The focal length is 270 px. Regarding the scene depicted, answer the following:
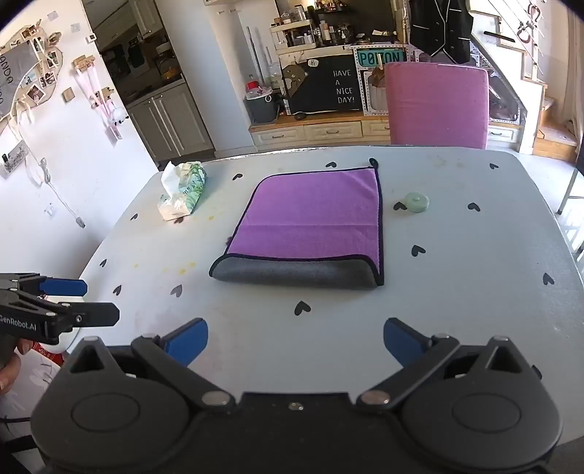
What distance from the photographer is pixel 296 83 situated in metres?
1.93

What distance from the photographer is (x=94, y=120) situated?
3.024 ft

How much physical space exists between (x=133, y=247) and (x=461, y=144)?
2.07 metres

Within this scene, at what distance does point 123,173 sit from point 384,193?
1283mm

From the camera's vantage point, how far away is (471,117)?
146.9 centimetres

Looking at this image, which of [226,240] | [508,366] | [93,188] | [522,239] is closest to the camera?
[508,366]

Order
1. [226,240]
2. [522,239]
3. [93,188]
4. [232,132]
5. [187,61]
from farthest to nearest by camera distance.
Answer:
[232,132]
[187,61]
[93,188]
[226,240]
[522,239]

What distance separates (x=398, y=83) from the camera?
146.3 cm

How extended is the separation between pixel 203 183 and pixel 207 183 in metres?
0.01

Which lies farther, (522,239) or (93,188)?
(93,188)

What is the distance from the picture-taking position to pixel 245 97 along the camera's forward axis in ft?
7.02

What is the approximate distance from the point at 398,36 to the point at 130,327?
2449mm

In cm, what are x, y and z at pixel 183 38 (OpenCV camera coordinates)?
(-96.2, -178.9, 159.4)

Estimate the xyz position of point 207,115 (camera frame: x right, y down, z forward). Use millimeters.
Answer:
(-847, -1279, 2217)

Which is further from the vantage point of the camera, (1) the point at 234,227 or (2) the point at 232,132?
(2) the point at 232,132

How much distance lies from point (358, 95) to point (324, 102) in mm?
294

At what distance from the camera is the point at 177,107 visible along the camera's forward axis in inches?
86.45

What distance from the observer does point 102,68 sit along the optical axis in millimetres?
859

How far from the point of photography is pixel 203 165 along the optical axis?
837mm

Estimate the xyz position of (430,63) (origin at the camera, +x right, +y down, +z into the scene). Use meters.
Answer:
(0.875, -1.242, 1.312)

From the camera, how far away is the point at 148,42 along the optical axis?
1.75 m

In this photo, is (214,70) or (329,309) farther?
(214,70)

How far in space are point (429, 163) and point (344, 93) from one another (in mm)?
1688
